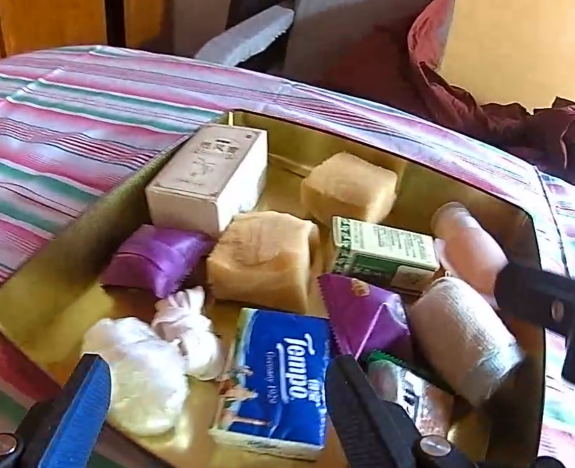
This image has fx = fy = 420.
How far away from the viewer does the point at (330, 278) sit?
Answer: Approximately 233 mm.
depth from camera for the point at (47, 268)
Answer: That's 210 mm.
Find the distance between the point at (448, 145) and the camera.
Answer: Roughly 466 mm.
